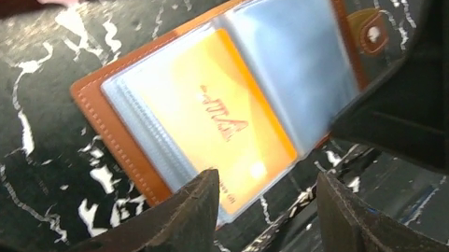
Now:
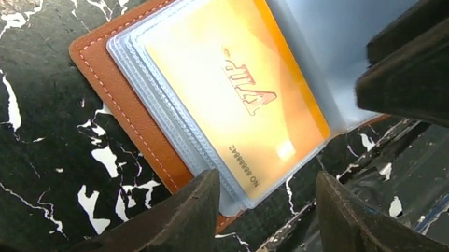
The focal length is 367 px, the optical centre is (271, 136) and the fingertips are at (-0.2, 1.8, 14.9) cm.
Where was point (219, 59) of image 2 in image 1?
[197, 94]
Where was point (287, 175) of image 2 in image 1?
[259, 189]
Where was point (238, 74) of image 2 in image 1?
[214, 106]
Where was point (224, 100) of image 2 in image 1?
[202, 128]
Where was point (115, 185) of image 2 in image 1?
[110, 199]
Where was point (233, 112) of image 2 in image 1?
[210, 138]
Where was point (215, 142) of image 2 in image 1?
[195, 163]
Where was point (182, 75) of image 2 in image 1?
[165, 108]
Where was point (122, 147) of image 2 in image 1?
[116, 167]
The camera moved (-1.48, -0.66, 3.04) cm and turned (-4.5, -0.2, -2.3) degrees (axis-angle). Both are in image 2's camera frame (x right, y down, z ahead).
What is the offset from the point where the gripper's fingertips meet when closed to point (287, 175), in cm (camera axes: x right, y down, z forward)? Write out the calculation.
In image 1: (259, 189)
Lens distortion: small
Corrected for the turn = (259, 189) rotated by (4.5, 0.2, 2.3) degrees = (259, 159)
Disparity in x = 259 - 287 = -28 px
Pixels from centre = 259 - 271 = -12 px
Depth = (focal length * move right - pixels from centre * move ahead) / disparity = (367 * (-1.48) - (-12) * 3.04) / (-28) = (-543.16 - (-36.48)) / (-28) = -506.68 / (-28) = 18.1 cm
Right of the camera = (x - centre x) * depth / focal length = (287 - 271) * 18.1 / 367 = 0.8 cm
Down from the camera = (y - centre y) * depth / focal length = (175 - 136) * 18.1 / 367 = 1.9 cm
From the fingertips = (right, down, depth) - fingertips = (0.8, 1.9, 18.1) - (-0.2, 1.8, 14.9) = (1.0, 0.1, 3.2) cm
Would the fingertips close on that exact spot? no
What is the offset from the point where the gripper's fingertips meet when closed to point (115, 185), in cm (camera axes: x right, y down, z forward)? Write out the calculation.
In image 1: (110, 199)
Lens distortion: small
Corrected for the turn = (110, 199) rotated by (4.5, 0.2, 2.3) degrees = (111, 163)
Disparity in y = 163 - 185 = -22 px
Pixels from centre = 163 - 136 = 27 px
Depth = (focal length * move down - pixels from centre * move ahead) / disparity = (367 * (-0.66) - 27 * 3.04) / (-22) = (-242.22 - 82.08) / (-22) = -324.3 / (-22) = 14.7 cm
Right of the camera = (x - centre x) * depth / focal length = (115 - 271) * 14.7 / 367 = -6.2 cm
Down from the camera = (y - centre y) * depth / focal length = (185 - 136) * 14.7 / 367 = 2.0 cm
From the fingertips = (right, down, depth) - fingertips = (-6.2, 2.0, 14.7) - (-0.2, 1.8, 14.9) = (-6.0, 0.2, -0.2) cm
Would the fingertips close on that exact spot? no
